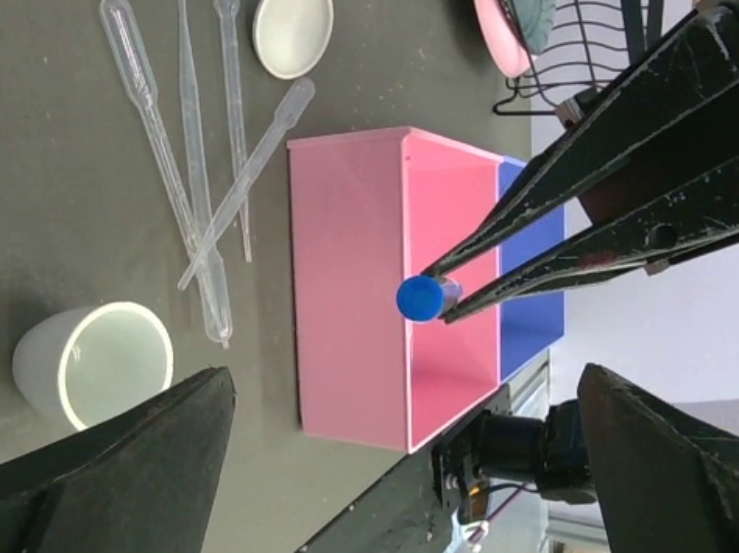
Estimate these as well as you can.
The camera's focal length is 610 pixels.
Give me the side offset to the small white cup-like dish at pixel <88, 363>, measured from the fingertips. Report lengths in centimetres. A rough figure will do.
Just about 11 centimetres left.
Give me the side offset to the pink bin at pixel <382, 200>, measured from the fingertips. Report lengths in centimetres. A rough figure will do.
Just about 1 centimetre left.
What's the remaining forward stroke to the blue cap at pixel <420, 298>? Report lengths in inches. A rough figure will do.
About 1 inch, forward only.
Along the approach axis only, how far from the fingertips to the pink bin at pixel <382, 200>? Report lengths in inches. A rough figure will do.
The pink bin at pixel <382, 200> is 6 inches ahead.
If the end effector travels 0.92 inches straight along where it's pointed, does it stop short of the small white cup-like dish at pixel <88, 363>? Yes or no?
yes
